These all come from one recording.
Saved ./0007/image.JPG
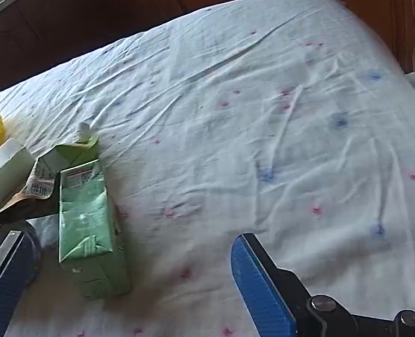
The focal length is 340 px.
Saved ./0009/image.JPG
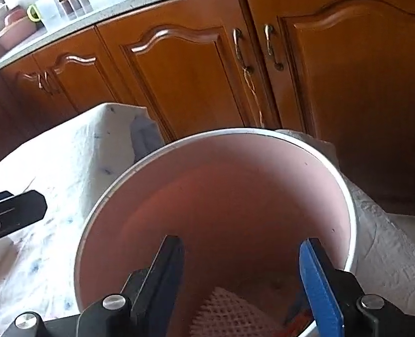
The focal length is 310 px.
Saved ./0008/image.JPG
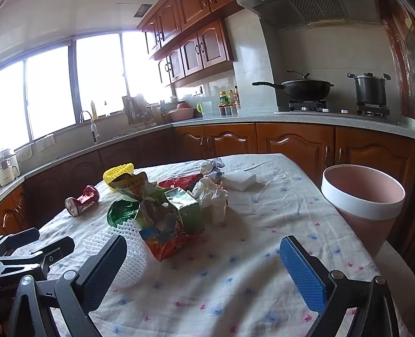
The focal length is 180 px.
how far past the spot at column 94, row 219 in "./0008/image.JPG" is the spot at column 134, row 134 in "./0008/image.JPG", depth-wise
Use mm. approximately 1051 millimeters
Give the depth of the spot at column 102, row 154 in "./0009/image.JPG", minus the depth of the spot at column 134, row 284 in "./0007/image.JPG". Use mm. 164 millimeters
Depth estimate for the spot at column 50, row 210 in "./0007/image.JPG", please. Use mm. approximately 234 millimeters
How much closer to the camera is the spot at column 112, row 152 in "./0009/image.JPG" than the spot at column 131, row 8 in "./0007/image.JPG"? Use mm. 809 millimeters
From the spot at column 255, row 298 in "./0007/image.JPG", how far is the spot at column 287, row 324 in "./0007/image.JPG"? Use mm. approximately 22 millimeters
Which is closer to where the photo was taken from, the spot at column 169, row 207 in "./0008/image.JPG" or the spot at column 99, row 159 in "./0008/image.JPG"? the spot at column 169, row 207 in "./0008/image.JPG"
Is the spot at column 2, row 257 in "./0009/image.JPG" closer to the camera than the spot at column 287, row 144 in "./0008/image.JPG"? yes
